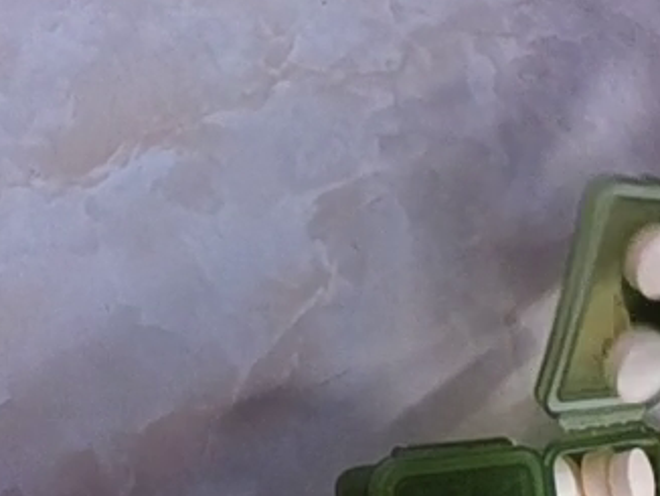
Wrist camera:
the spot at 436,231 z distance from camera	13.8cm
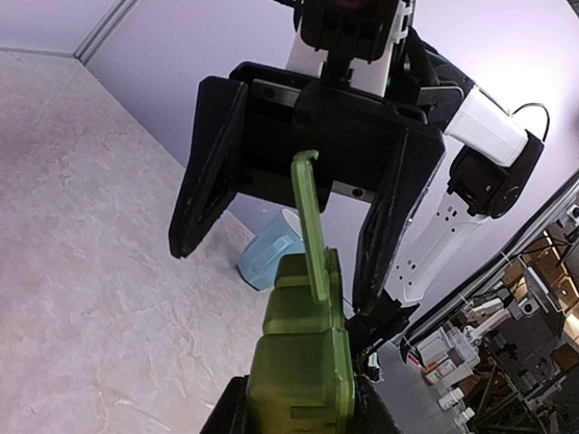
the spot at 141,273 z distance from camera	36.8cm
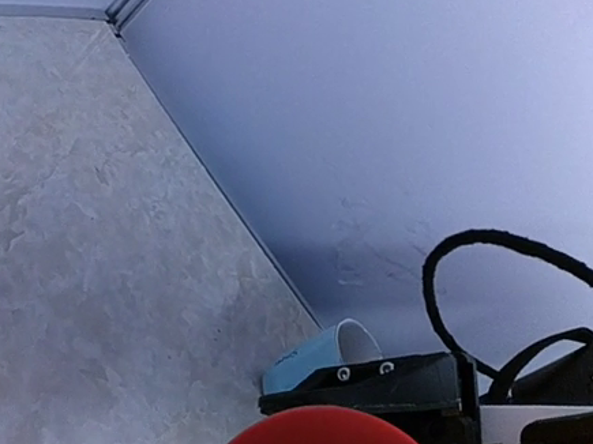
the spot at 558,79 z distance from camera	52.1cm
